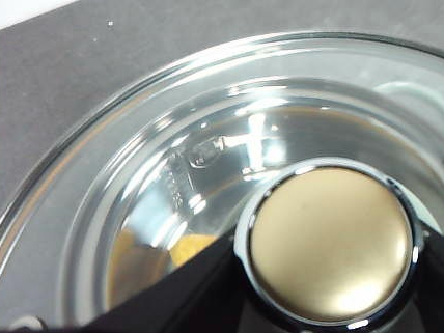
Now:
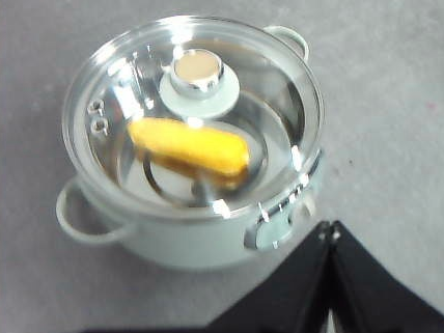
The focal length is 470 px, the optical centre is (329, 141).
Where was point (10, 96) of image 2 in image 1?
[7, 182]
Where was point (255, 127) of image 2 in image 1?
hidden
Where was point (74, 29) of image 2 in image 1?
[100, 80]
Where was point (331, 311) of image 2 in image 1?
on the gripper
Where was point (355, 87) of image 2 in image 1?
out of view
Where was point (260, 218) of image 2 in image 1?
out of view
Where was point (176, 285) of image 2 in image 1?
out of view
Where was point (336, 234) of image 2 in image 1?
on the gripper
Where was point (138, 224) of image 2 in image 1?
out of view
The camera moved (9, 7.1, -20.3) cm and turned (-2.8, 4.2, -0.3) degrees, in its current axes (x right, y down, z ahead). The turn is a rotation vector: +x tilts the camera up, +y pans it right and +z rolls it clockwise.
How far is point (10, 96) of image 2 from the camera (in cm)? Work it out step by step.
Same point in image 1: (7, 182)
Lens distortion: small
Corrected for the turn = (7, 182) rotated by (2.8, -4.2, 0.3) degrees = (-45, 159)
Parallax in y = 159 - 96 = 63 px
Pixels from centre = 159 - 141 = 18 px
Depth = (focal length * move down - pixels from centre * move ahead) / parallax = (470 * 7.1 - 18 * (-20.3)) / 63 = (3337 - (-365.4)) / 63 = 3702.4 / 63 = 58.8 cm
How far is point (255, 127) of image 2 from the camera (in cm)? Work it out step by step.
Same point in image 1: hidden, so can't triangulate
Estimated depth ~ 57.7 cm
